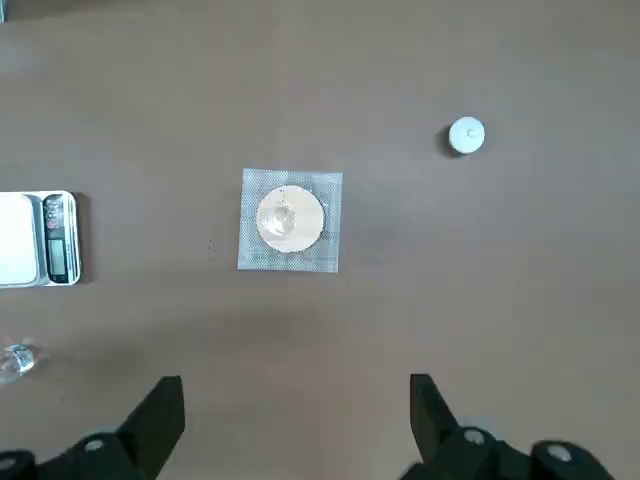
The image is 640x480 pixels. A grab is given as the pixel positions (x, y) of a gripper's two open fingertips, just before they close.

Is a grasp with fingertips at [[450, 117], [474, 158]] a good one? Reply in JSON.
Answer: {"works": true}

